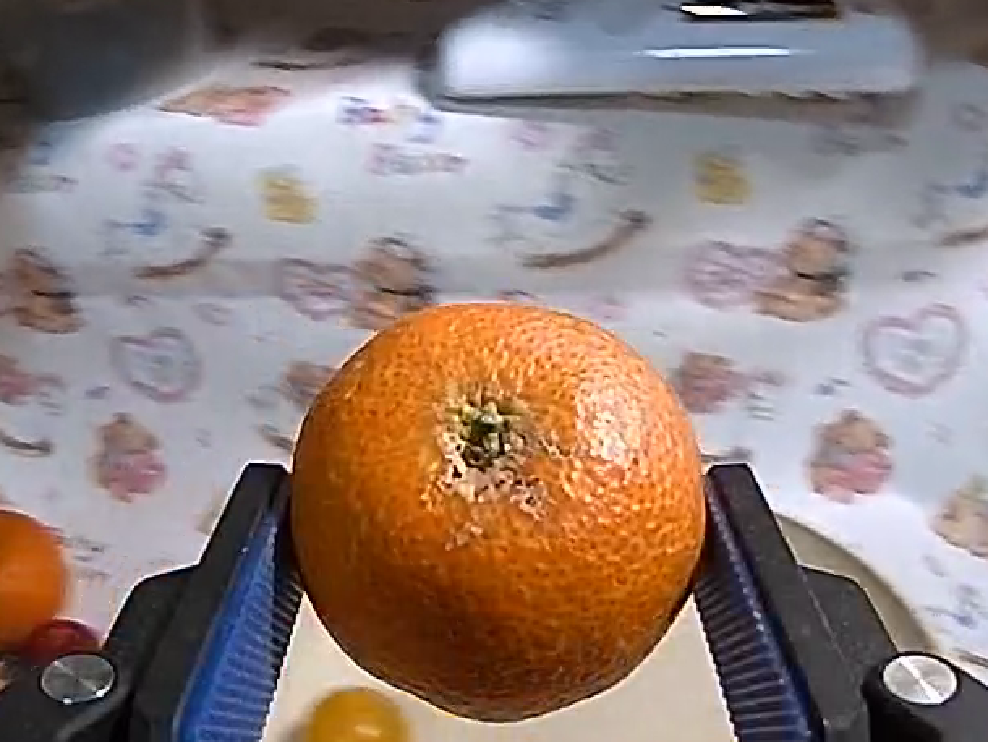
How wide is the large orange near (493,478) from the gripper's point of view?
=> Roughly 5 cm.
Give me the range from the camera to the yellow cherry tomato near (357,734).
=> Roughly 23 cm.
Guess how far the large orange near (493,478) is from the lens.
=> Roughly 10 cm.
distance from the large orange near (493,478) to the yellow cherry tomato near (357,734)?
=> Roughly 17 cm.
